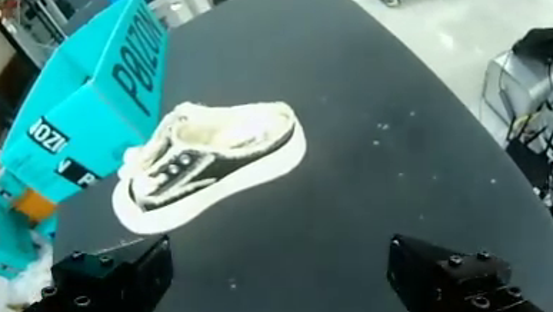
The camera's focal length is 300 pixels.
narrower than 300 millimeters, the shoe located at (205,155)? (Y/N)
Y
